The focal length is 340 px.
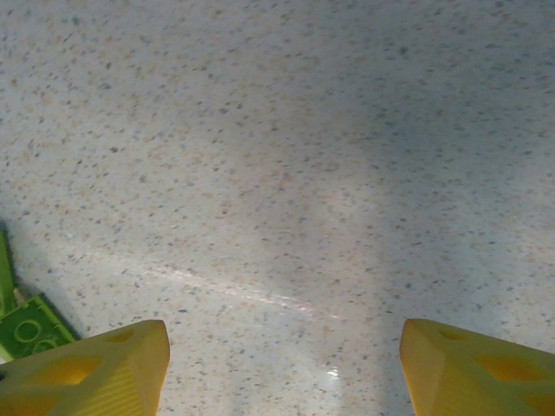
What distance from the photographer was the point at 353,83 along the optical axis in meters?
0.199

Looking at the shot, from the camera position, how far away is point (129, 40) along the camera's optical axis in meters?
0.194

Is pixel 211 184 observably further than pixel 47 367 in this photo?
Yes

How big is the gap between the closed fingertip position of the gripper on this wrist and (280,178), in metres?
0.127

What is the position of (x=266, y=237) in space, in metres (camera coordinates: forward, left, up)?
(0.214, 0.008, -0.016)

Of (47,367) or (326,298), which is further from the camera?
(326,298)

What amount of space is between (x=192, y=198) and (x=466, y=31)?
189 millimetres

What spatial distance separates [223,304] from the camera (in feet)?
0.728

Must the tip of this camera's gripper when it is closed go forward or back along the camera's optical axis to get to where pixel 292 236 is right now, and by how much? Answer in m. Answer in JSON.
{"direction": "forward", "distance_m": 0.121}

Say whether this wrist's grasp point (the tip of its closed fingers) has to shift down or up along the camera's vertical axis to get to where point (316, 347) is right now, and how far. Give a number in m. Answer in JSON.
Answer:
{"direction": "down", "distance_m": 0.056}

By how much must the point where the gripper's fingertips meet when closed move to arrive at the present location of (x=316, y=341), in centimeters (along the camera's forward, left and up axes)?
(13.3, -2.4, -5.2)

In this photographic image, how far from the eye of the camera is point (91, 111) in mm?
201

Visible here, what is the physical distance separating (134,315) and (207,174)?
0.347ft

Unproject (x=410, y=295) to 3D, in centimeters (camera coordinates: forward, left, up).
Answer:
(22.1, -8.6, -5.5)

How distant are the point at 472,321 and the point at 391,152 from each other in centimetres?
12.7

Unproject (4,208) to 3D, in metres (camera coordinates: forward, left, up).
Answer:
(0.210, 0.172, 0.002)

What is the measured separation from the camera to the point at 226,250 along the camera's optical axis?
8.49 inches

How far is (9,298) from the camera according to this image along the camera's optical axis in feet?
0.690

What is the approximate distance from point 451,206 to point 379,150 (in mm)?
58

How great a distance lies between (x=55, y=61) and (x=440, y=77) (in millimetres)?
226

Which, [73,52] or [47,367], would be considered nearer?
[47,367]

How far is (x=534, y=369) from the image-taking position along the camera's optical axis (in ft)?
0.213

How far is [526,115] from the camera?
0.662 ft

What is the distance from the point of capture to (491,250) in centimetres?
21.6

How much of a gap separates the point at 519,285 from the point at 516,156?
8.4 cm
